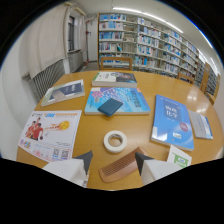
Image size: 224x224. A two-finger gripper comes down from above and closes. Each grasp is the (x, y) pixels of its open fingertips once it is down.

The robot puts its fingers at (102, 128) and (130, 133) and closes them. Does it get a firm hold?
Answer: No

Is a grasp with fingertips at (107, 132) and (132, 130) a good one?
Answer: No

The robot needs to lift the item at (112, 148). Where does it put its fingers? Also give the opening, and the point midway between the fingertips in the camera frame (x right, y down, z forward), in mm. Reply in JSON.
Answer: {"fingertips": [[100, 140], [130, 143]], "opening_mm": 86, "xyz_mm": [9, 85, 242]}

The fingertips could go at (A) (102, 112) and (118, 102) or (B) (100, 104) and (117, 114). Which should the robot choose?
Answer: B

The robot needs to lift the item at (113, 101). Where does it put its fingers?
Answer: [[102, 102], [119, 111]]

